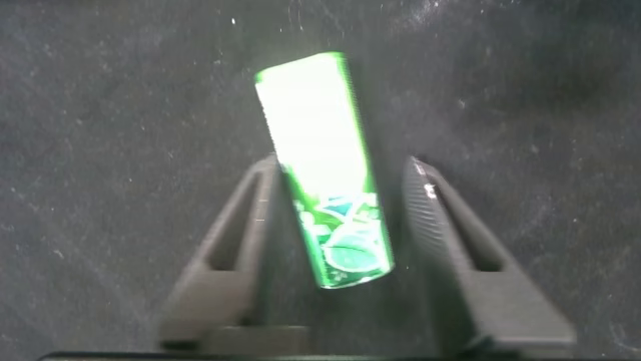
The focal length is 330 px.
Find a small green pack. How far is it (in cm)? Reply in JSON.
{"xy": [323, 164], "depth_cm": 10.7}
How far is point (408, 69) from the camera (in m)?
0.119
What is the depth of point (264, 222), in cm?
9.4
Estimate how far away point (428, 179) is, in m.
0.110
